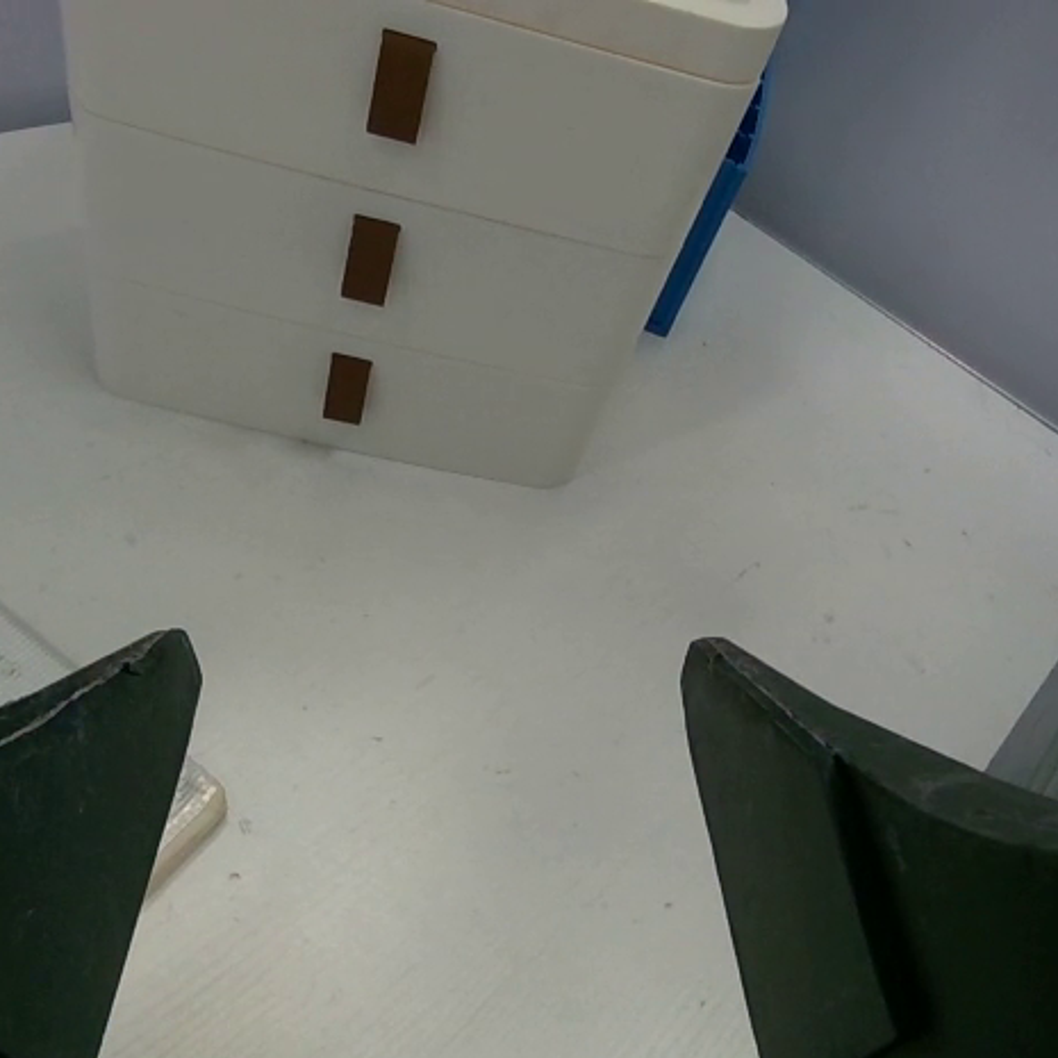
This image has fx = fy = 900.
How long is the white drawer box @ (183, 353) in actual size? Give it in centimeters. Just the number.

25.6

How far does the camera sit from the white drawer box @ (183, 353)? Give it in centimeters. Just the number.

44.6

